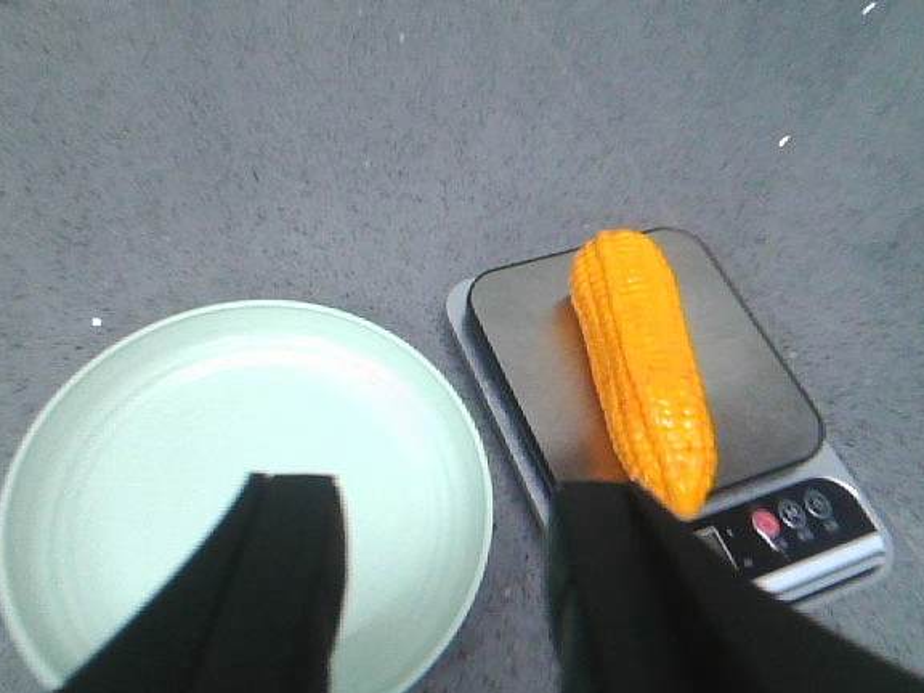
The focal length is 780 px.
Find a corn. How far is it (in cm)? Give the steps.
Position in the image: (626, 297)
Endpoints: (607, 232), (685, 515)
Span in pixels = sqrt((685 - 607)^2 + (515 - 232)^2) = 294 px
Actual span: about 12.9 cm
Depth = focal length * actual span / span in pixels = 780 * 12.9 / 294 = 34.2 cm
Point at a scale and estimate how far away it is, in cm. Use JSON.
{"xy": [790, 517], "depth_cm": 35.2}
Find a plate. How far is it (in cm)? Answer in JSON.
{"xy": [140, 453], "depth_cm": 35.2}
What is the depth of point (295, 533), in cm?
9.6
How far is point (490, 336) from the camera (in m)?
0.370
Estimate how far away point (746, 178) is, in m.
0.509
